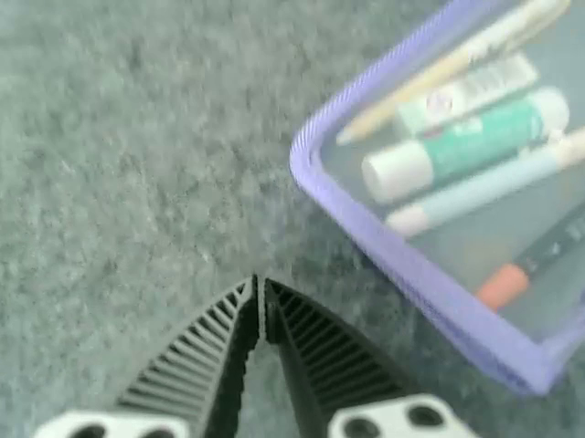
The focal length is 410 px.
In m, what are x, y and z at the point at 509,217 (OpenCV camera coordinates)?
(0.085, -0.001, 0.161)

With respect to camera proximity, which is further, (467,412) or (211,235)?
(211,235)

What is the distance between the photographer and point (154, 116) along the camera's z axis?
19.6 cm

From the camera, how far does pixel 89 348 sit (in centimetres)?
15.9

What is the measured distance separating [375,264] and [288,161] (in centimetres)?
5.9

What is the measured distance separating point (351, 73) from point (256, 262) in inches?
4.02

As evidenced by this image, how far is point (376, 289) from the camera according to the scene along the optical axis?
0.161 metres

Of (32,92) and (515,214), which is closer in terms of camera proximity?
(515,214)

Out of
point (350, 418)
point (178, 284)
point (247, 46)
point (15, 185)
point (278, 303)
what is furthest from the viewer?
point (247, 46)

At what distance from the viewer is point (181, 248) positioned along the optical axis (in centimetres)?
17.1

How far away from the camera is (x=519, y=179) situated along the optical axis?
0.165 meters

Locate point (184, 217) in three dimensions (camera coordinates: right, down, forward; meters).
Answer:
(-0.046, -0.001, 0.176)

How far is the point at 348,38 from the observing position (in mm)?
206

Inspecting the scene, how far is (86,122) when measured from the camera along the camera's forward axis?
0.197 m

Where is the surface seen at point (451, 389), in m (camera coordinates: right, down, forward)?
(0.057, 0.061, 0.147)

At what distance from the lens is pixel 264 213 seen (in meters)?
0.175

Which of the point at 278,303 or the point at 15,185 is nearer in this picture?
the point at 278,303

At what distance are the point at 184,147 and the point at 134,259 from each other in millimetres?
55

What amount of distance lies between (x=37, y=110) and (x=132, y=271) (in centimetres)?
10.0

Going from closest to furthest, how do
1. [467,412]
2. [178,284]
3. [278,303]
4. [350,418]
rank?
1. [350,418]
2. [278,303]
3. [467,412]
4. [178,284]

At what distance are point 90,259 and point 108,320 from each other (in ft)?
0.091

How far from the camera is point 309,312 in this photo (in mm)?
116
